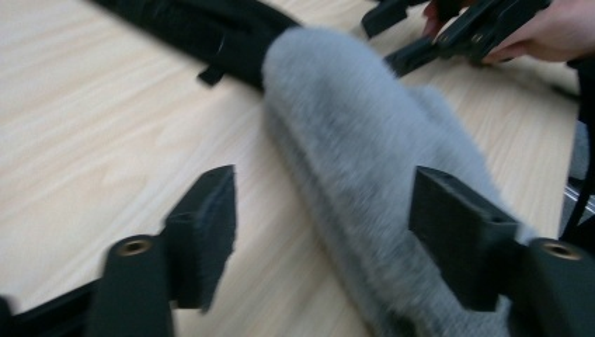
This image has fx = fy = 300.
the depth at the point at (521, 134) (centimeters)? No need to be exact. 28
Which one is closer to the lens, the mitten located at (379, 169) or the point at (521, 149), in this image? mitten located at (379, 169)
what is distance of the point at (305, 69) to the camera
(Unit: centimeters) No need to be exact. 16
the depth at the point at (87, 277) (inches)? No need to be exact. 6
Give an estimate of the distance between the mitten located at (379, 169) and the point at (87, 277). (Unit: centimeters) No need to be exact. 15
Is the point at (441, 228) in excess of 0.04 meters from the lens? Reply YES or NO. YES.
